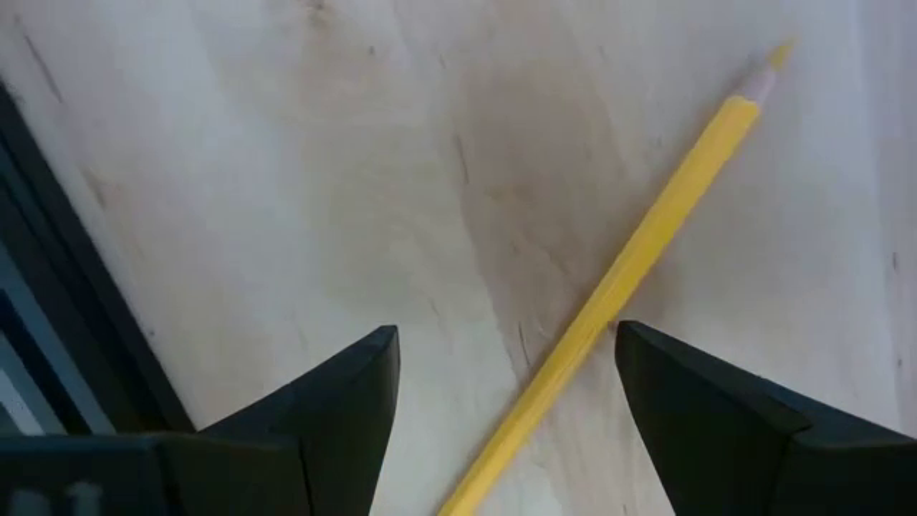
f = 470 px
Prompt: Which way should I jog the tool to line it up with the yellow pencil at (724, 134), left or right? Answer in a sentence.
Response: Aligning the TCP with the yellow pencil at (724, 134) requires a shift to the right.

